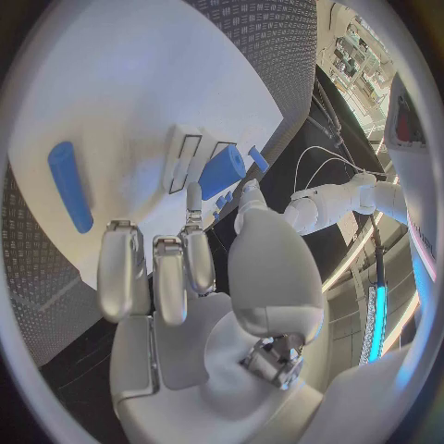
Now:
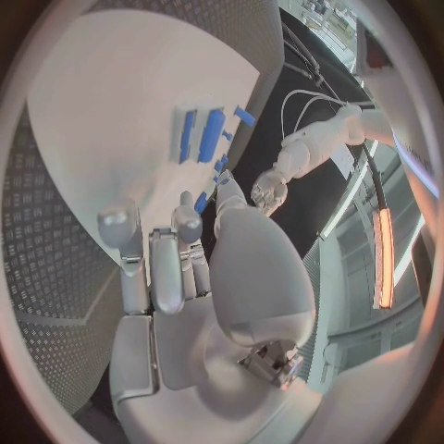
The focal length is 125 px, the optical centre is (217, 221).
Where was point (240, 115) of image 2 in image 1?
[254, 156]
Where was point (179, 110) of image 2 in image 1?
[179, 131]
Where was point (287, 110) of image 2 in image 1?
[302, 165]
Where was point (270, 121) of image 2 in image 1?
[283, 171]
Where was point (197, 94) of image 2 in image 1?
[206, 118]
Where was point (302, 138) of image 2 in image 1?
[313, 196]
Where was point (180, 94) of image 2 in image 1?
[184, 111]
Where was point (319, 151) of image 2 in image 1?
[328, 213]
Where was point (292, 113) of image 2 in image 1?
[307, 169]
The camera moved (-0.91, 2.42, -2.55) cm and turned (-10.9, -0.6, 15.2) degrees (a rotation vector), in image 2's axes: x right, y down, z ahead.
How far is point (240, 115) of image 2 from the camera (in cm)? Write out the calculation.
Same point in image 1: (254, 156)
Lens distortion: too large to triangulate
Estimated depth ≈ 21.8 cm
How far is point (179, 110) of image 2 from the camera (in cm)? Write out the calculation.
Same point in image 1: (179, 131)
Lens distortion: too large to triangulate
Estimated depth ≈ 10.0 cm
